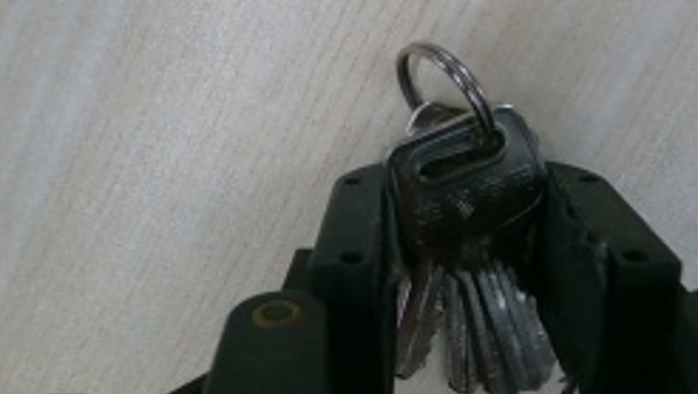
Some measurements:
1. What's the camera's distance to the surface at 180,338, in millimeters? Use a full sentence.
The camera sees the surface at 180,338 at a depth of 121 mm.
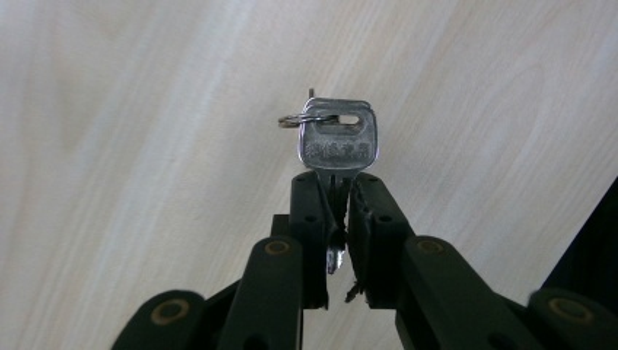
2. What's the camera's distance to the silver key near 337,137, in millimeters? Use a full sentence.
The camera sees the silver key near 337,137 at a depth of 104 mm.
